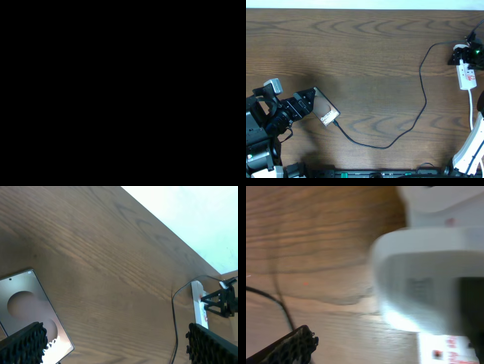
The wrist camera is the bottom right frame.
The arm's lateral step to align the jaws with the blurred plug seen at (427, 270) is 16 millimeters right.
